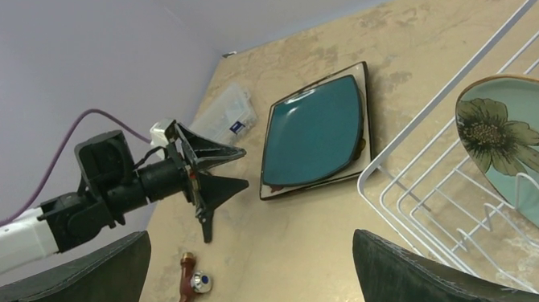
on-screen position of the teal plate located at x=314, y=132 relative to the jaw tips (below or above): above
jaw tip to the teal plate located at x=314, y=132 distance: 43.9 cm
